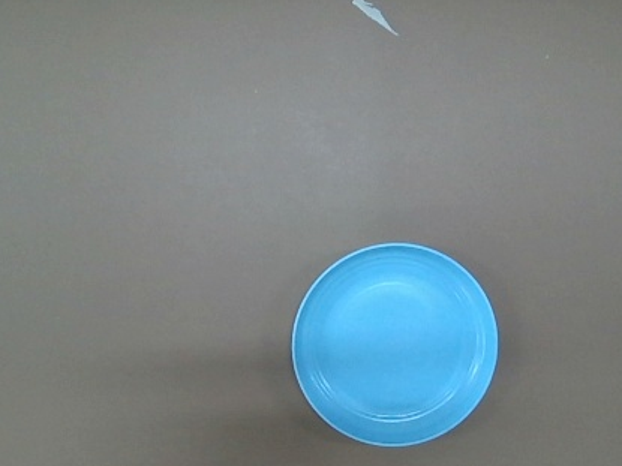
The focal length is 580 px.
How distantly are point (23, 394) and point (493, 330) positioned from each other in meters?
0.467

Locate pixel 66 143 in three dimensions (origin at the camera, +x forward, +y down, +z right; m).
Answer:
(0.573, -0.086, -0.236)

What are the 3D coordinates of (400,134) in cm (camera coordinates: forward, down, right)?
(56.8, -9.6, 8.8)

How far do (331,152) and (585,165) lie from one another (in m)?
0.250

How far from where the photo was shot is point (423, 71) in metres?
0.568

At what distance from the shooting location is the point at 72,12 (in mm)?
571

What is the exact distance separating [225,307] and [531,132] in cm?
34.5

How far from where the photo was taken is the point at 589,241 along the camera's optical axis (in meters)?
0.567

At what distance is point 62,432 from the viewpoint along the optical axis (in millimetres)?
575

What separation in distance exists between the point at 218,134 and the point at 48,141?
0.538ft

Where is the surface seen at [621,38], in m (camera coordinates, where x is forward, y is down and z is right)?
(0.565, -0.190, 0.303)

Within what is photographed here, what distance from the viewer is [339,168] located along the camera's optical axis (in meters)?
0.569

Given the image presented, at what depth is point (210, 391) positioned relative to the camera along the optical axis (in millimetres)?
572

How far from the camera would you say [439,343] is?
0.563 metres

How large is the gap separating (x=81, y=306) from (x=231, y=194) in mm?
185

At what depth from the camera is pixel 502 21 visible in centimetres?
56.6

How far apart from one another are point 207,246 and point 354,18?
0.858 ft

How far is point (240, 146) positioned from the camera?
1.871ft
